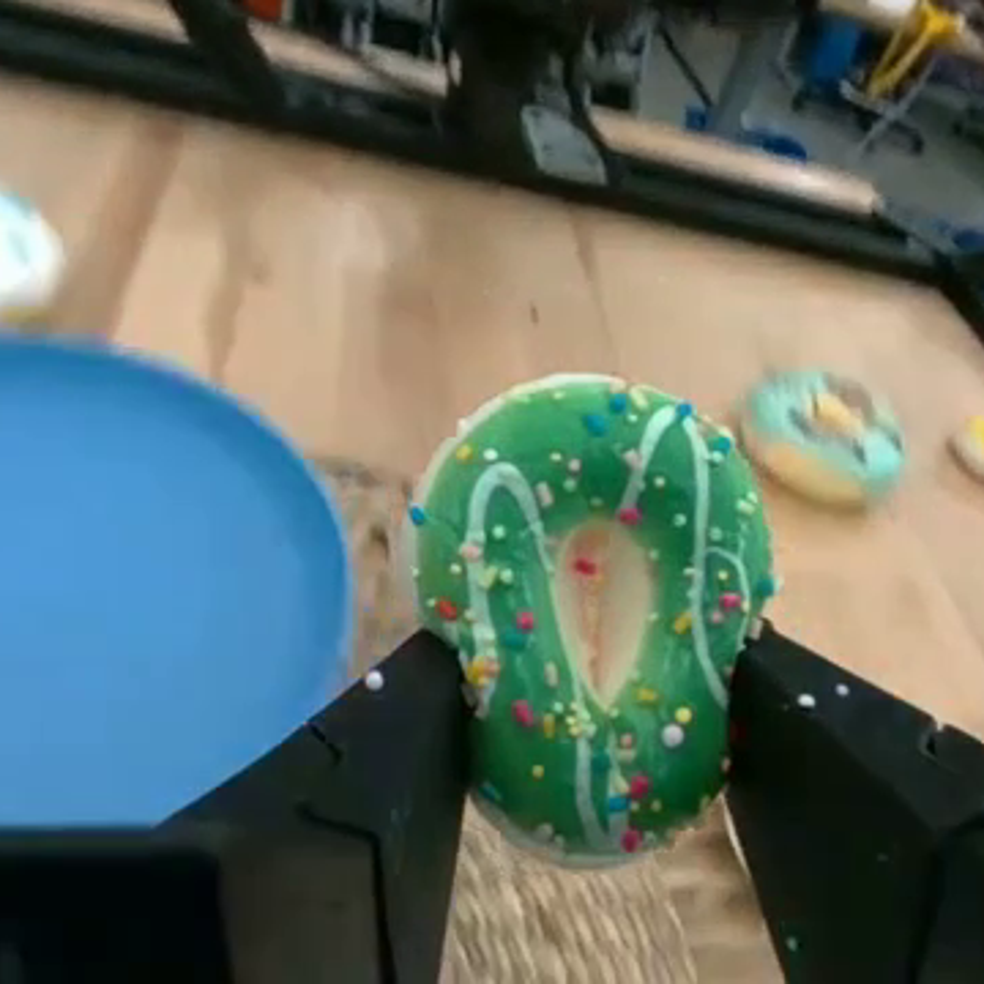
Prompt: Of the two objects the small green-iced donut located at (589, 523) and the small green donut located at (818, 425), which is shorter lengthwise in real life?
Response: small green-iced donut

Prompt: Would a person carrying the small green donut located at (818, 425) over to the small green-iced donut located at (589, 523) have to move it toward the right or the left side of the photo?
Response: left

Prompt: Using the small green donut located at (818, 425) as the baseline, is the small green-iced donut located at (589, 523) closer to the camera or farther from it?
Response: closer

